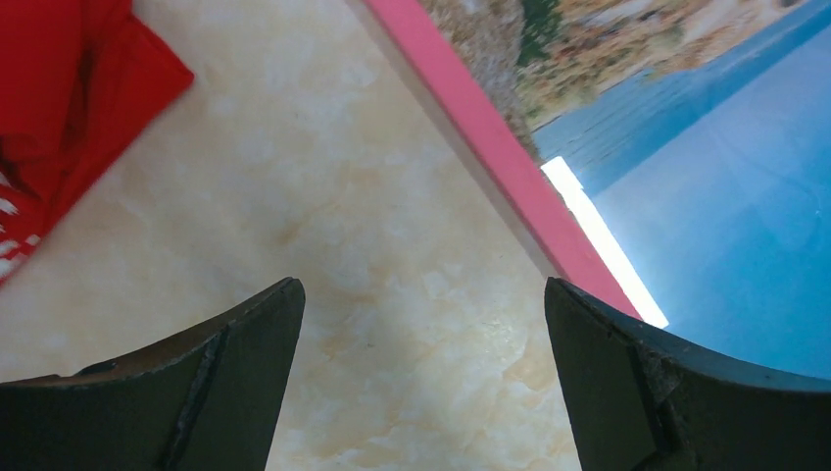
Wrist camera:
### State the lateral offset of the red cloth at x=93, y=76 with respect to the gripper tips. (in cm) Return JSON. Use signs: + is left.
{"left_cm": 17.0}

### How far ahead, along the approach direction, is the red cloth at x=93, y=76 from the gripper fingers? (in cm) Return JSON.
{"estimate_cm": 12.0}

